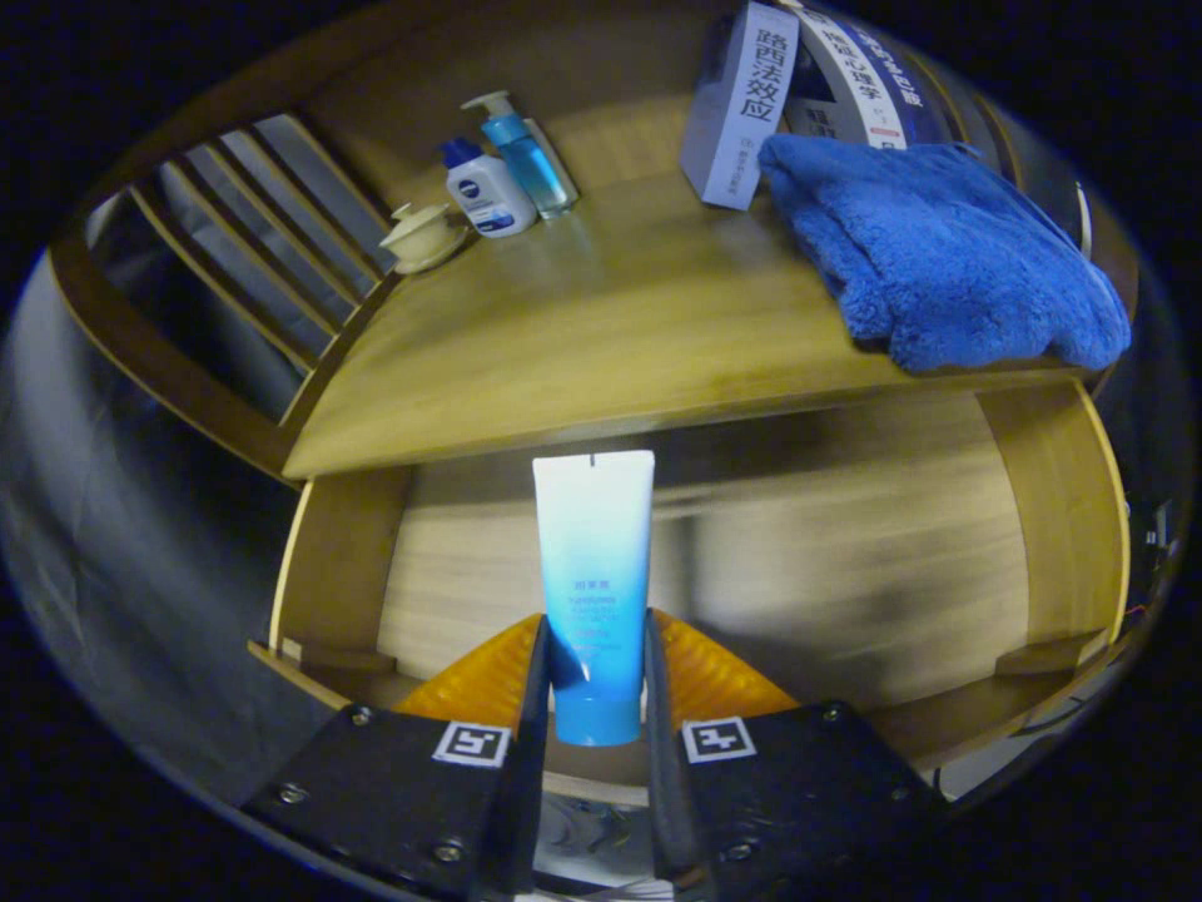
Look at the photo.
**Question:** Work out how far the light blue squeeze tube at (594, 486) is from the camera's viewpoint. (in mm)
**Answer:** It's 124 millimetres away.

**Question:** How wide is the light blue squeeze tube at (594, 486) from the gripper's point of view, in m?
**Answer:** Maybe 0.033 metres.

